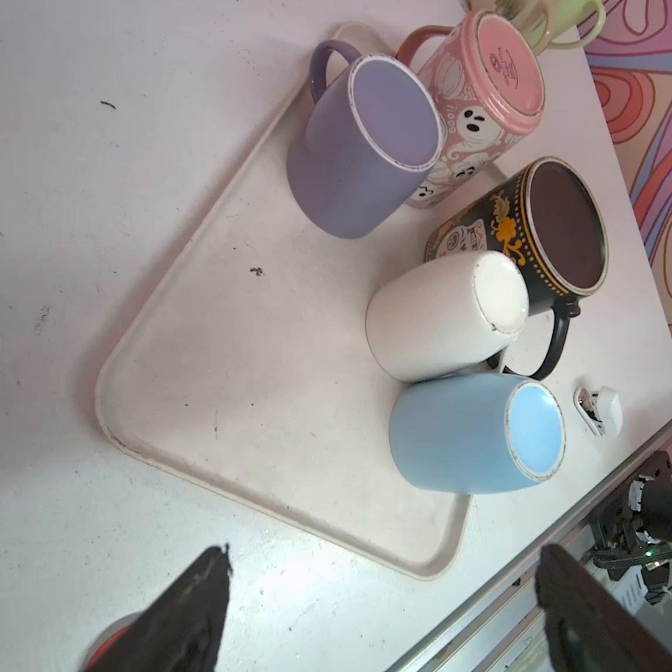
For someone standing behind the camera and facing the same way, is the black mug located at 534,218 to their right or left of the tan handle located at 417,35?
Right.
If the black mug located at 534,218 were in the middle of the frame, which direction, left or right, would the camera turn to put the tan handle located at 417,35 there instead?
Left.
